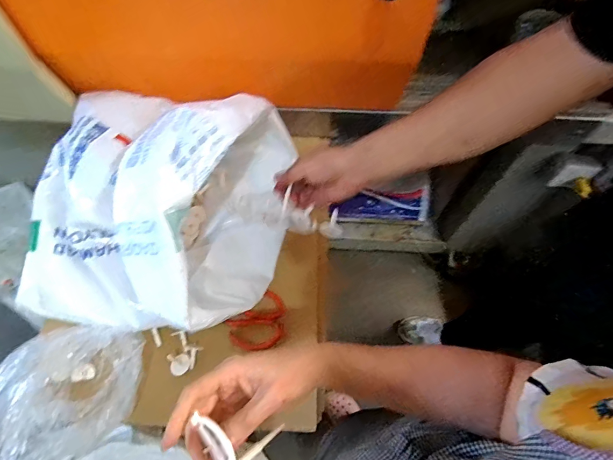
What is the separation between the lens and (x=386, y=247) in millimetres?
1443

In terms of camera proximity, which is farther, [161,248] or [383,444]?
[161,248]

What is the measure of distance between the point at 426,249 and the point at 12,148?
4.670 ft

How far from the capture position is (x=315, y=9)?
587 millimetres

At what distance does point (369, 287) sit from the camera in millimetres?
1574

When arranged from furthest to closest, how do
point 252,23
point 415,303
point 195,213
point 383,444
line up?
point 415,303, point 195,213, point 252,23, point 383,444

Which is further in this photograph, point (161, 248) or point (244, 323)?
point (244, 323)

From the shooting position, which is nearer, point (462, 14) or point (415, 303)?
point (462, 14)

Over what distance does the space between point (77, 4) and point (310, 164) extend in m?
0.47

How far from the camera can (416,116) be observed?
0.57 meters

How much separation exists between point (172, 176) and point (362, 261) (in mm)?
1140

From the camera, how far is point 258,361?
0.33 m

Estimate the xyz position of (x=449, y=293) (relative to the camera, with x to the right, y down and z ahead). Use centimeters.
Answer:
(53.3, 24.0, 143.6)

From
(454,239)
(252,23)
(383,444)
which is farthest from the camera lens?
(454,239)

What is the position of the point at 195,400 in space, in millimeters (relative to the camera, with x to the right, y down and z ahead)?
(-95, 145, 310)

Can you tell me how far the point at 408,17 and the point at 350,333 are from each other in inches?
52.11

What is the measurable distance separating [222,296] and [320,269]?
100.5cm

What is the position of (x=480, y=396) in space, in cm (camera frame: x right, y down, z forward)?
(16.6, 15.9, 36.3)

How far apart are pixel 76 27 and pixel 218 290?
0.51m

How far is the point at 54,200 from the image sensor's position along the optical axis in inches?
22.91

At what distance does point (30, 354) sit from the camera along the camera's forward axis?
1.647ft

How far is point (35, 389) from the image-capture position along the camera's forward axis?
45.9 cm

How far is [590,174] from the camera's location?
960 mm
